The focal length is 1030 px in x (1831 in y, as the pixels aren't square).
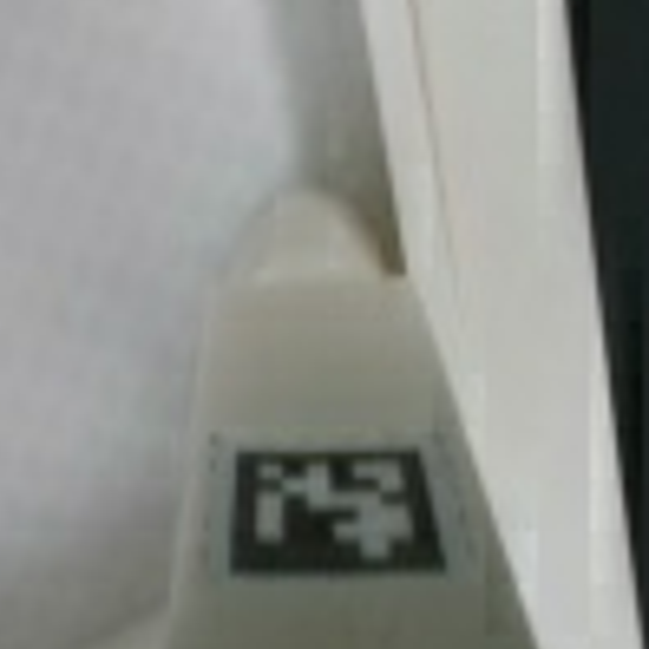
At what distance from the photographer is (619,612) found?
6.72 inches

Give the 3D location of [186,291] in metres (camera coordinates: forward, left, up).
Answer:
(0.187, 0.025, 0.003)

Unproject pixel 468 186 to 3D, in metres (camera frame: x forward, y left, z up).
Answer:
(0.159, -0.022, 0.012)

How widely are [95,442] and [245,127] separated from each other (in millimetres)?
44

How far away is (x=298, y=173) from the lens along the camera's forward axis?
18.4 cm

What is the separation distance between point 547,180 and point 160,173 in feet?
0.222

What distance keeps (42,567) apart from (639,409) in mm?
114

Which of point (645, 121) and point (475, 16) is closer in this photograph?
point (475, 16)

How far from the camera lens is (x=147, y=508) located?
19.4 centimetres

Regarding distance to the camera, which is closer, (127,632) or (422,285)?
(422,285)

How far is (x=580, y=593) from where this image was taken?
6.69 inches

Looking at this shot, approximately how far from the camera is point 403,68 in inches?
6.16

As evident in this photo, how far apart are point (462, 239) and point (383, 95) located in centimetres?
1.7

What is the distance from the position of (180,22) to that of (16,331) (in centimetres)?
4.4

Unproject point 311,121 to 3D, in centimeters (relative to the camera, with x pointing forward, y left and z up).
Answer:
(18.3, 0.2, 2.0)

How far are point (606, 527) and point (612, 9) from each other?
0.167 ft

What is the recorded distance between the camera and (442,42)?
156 mm

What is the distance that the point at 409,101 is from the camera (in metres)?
0.157

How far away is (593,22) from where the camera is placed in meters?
0.183

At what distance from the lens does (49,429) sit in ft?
0.628

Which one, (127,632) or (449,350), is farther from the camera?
(127,632)
